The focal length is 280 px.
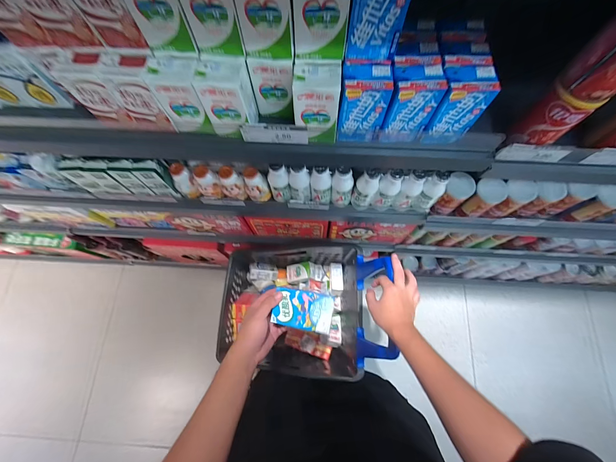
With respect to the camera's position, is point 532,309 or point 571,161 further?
point 532,309

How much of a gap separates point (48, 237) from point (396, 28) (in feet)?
4.823

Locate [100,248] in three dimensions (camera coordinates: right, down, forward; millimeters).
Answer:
(-880, 74, 1178)

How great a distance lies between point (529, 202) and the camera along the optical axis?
2.074ft

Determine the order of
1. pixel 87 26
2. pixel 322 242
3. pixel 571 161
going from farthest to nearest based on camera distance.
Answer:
pixel 322 242, pixel 571 161, pixel 87 26

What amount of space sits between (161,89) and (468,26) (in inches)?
16.92

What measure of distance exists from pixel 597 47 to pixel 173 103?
21.07 inches

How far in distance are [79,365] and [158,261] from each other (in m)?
0.662

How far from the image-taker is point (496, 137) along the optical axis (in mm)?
420

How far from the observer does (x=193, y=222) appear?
888mm

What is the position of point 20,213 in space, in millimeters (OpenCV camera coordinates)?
(-968, -60, 934)

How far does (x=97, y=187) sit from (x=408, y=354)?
0.788m

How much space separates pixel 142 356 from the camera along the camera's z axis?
1.457 meters

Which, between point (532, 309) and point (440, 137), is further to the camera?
point (532, 309)

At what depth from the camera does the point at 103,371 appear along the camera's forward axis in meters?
1.321

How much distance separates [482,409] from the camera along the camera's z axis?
364 mm

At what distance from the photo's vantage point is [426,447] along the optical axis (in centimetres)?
44.9

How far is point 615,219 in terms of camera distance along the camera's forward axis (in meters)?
0.683

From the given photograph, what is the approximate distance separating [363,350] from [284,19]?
2.361ft

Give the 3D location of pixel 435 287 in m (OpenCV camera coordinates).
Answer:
(0.619, 0.275, 1.348)

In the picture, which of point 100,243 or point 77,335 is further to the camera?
point 77,335

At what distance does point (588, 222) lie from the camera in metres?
0.700

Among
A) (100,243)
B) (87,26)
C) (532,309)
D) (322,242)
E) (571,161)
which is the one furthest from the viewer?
(532,309)
